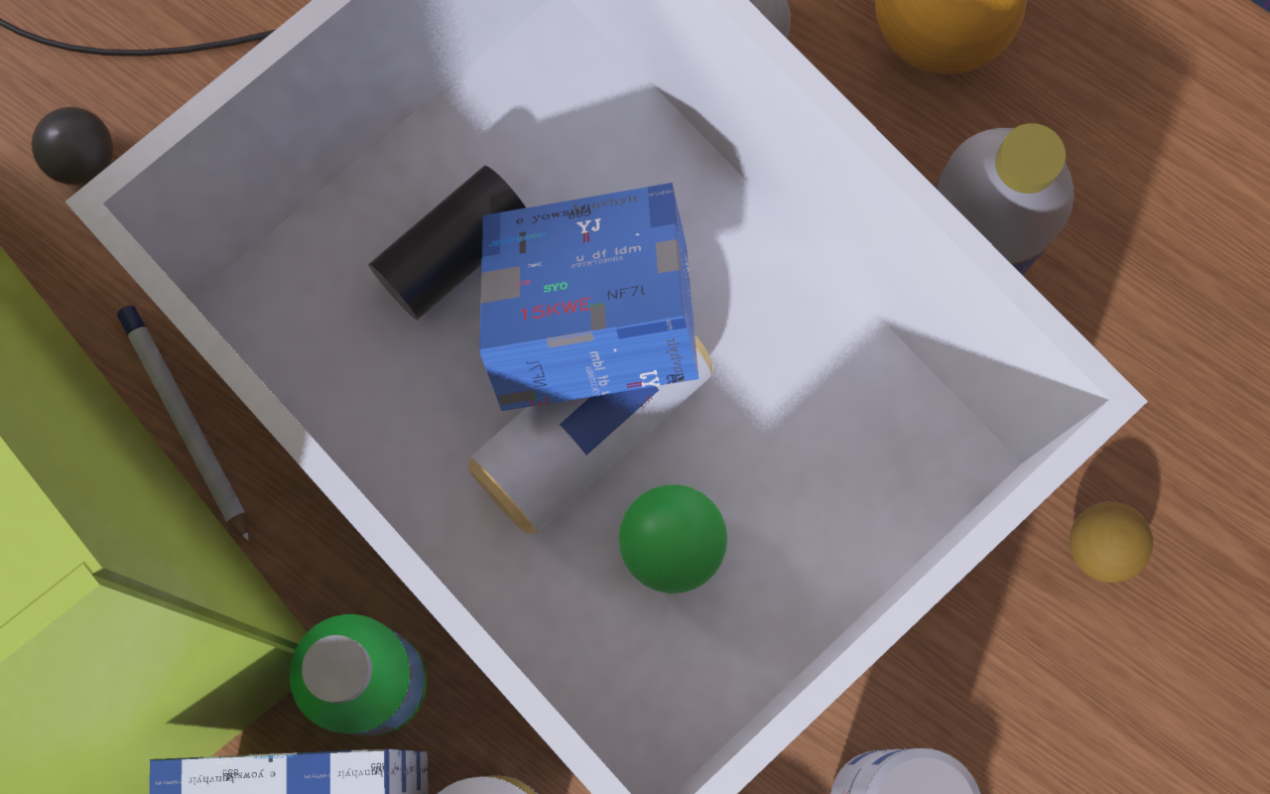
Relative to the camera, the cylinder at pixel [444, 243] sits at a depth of 915 mm.
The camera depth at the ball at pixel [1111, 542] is 888 mm.
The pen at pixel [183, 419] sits 925 mm from the camera.
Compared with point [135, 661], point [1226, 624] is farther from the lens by 306 mm.
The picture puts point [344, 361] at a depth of 941 mm.
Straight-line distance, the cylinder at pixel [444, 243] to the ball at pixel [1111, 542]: 383 mm.
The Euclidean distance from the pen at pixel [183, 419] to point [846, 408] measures 360 mm.
